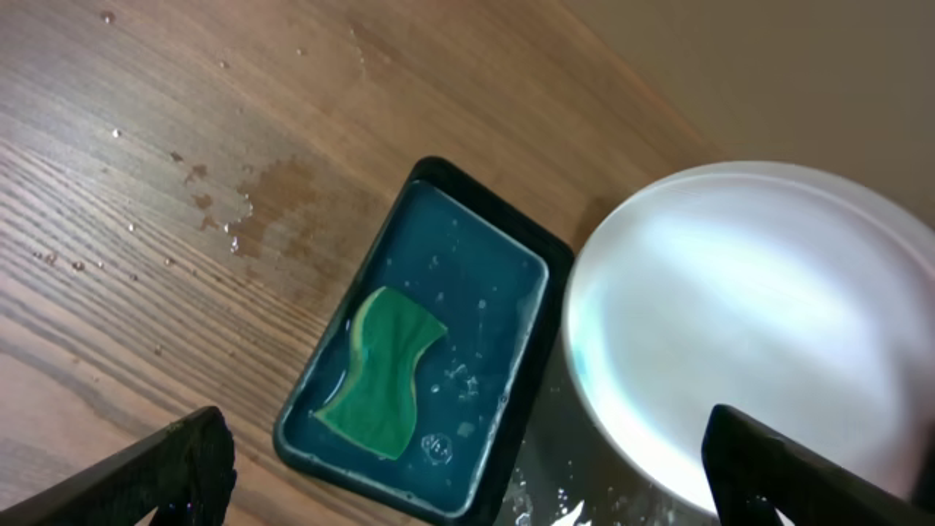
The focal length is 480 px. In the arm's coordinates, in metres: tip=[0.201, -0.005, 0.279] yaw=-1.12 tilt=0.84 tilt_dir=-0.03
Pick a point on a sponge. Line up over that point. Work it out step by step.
Sponge: pixel (368, 414)
Spot straight below the gripper: (284, 402)
Error right in the picture ≈ 0.064 m
Error up in the picture ≈ -0.009 m
Picture right, in the arm's axes = (cos(yaw), sin(yaw)) = (cos(-1.12), sin(-1.12)) = (0.436, -0.900)
Picture up, in the arm's axes = (-sin(yaw), cos(yaw)) = (0.900, 0.436)
Move = error right × picture right + error up × picture up = 0.064 × (0.436, -0.900) + (-0.009) × (0.900, 0.436) = (0.020, -0.062) m
New position = tip + move = (0.201, -0.005) + (0.020, -0.062) = (0.221, -0.067) m
Distance to move = √(0.020² + (-0.062)²) = 0.065 m
Already lined up (within 0.02 m)? 0.065 ≥ 0.02, so no
